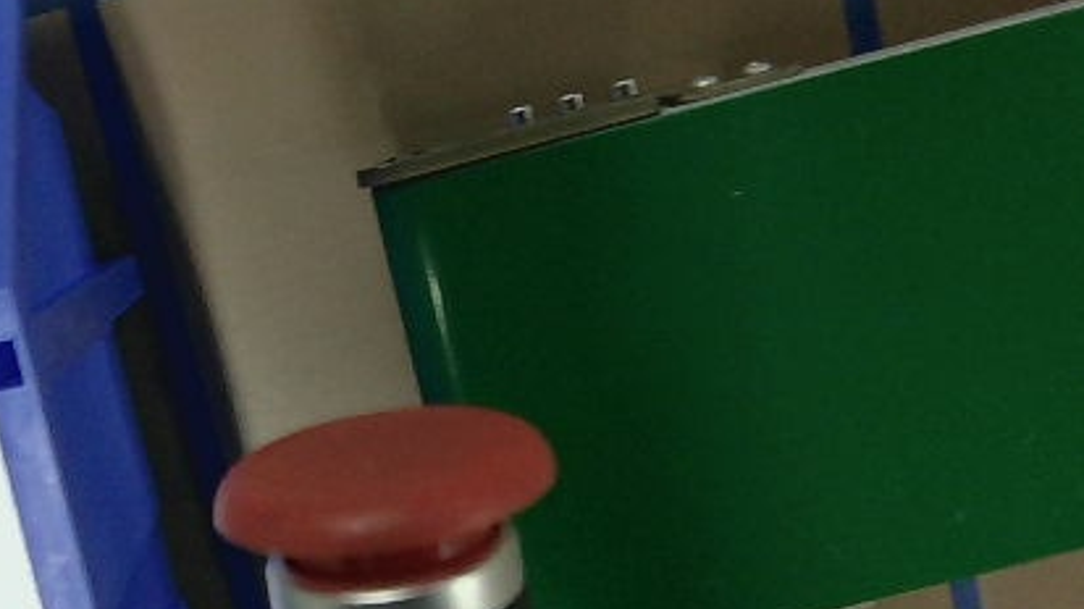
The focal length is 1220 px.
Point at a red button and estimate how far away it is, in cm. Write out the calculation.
Location: (384, 497)
Edges: (216, 524), (556, 471)
Span in the image = √((556 − 216)² + (524 − 471)²) = 344 px
True span ≈ 3.9 cm
Distance from the camera = focal length × true span ÷ span in the image = 1220 × 3.9 ÷ 344 = 13.8 cm
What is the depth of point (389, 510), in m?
0.129
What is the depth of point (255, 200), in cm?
39.8
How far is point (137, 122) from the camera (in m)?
0.393
